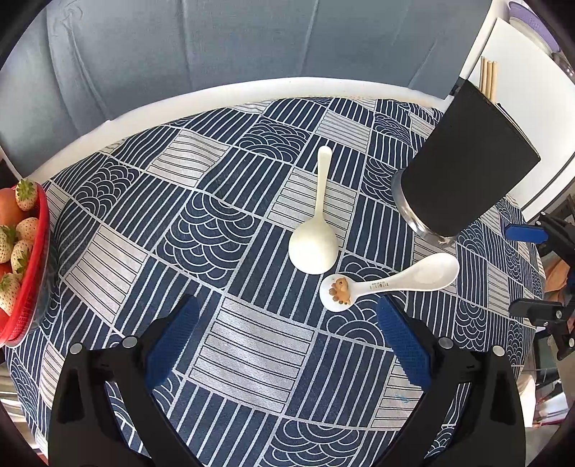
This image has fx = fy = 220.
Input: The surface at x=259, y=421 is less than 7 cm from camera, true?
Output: no
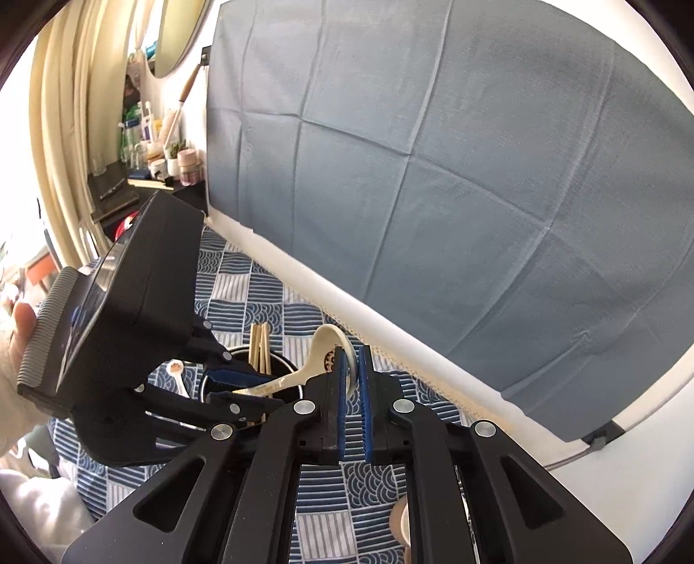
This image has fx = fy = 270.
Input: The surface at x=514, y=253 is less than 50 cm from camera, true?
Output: yes
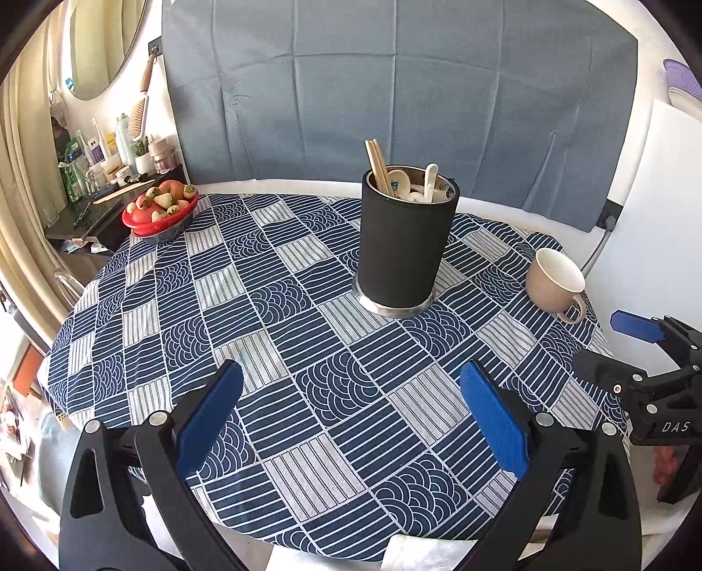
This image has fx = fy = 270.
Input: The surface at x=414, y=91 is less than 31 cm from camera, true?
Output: no
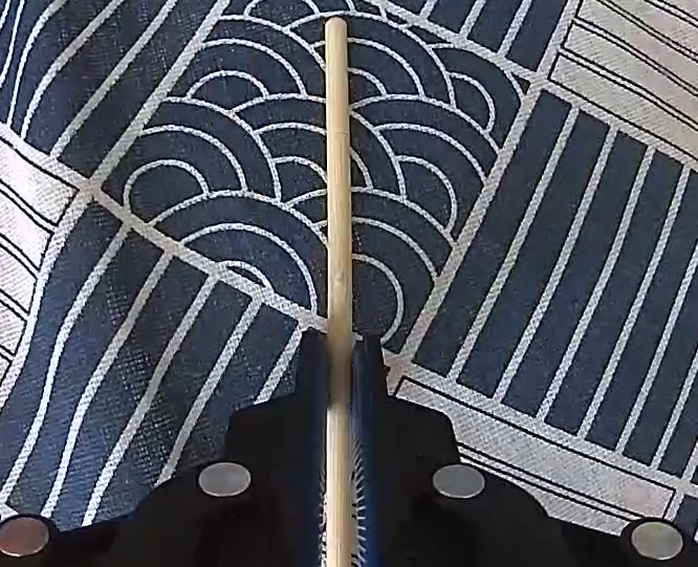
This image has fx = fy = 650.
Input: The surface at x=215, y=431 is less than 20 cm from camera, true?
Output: yes
